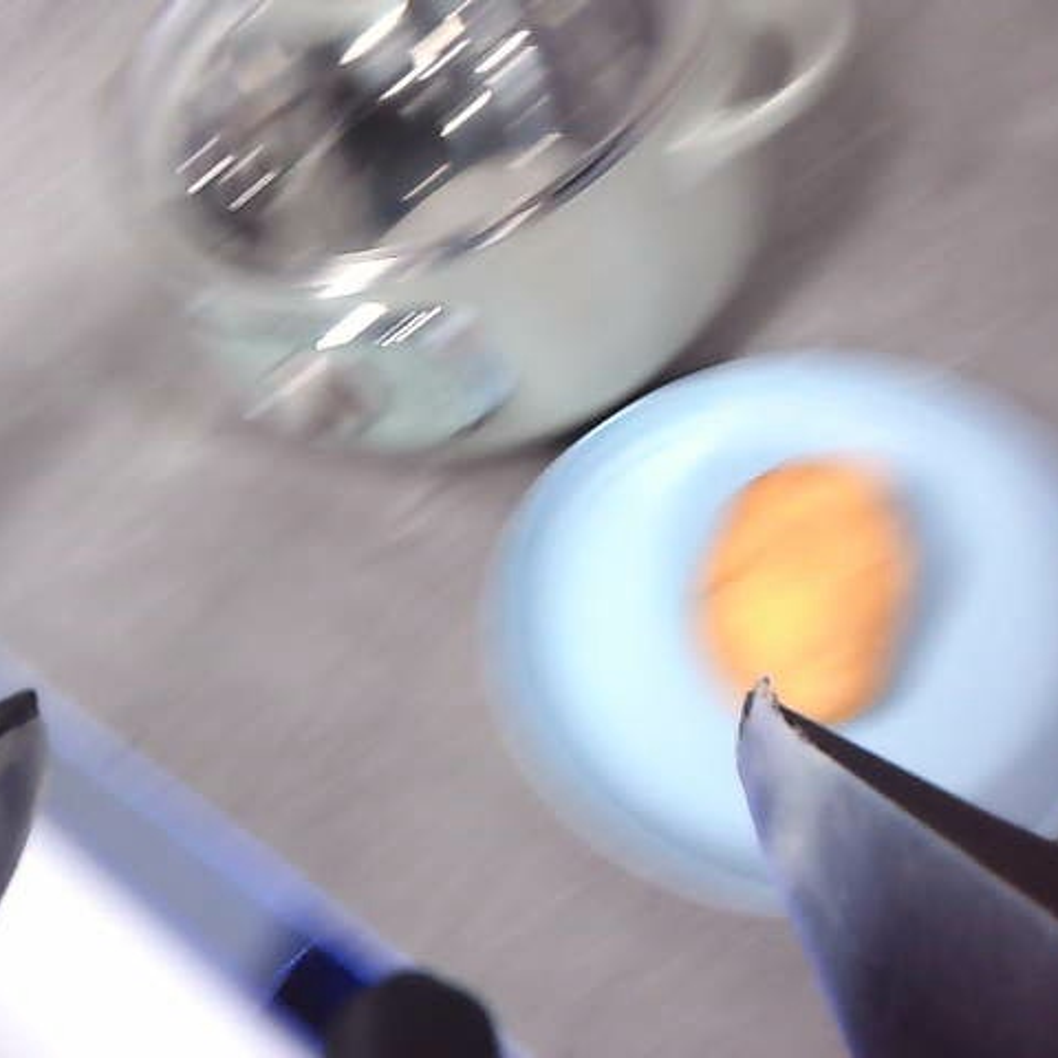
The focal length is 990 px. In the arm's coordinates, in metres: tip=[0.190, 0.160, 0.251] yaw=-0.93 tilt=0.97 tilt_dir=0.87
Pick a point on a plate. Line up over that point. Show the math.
Plate: pixel (616, 710)
Where the gripper would land: (615, 978)
Gap right in the image: about 0.011 m
Gap up in the image: about 0.088 m
Image right, in the arm's axes = (cos(yaw), sin(yaw)) = (cos(-0.93), sin(-0.93)) = (0.598, -0.802)
Image up, in the arm's axes = (-sin(yaw), cos(yaw)) = (0.802, 0.598)
Move = gap right * image right + gap up * image up = 0.011 * (0.598, -0.802) + 0.088 * (0.802, 0.598) = (0.077, 0.044) m
New position = tip + move = (0.190, 0.160) + (0.077, 0.044) = (0.267, 0.204) m
Distance to move = sqrt(0.077^2 + 0.044^2) = 0.089 m
Lined up to begin with (within 0.02 m)? 0.089 >= 0.02, so no
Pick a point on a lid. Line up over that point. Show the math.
Lid: pixel (303, 133)
Where the gripper would land: (615, 978)
Gap right in the image: about -0.098 m
Gap up in the image: about 0.367 m
Image right, in the arm's axes = (cos(yaw), sin(yaw)) = (cos(-0.93), sin(-0.93)) = (0.598, -0.802)
Image up, in the arm's axes = (-sin(yaw), cos(yaw)) = (0.802, 0.598)
Move = gap right * image right + gap up * image up = -0.098 * (0.598, -0.802) + 0.367 * (0.802, 0.598) = (0.236, 0.298) m
New position = tip + move = (0.190, 0.160) + (0.236, 0.298) = (0.426, 0.458) m
Distance to move = sqrt(0.236^2 + 0.298^2) = 0.380 m
Lined up to begin with (within 0.02 m)? 0.380 >= 0.02, so no
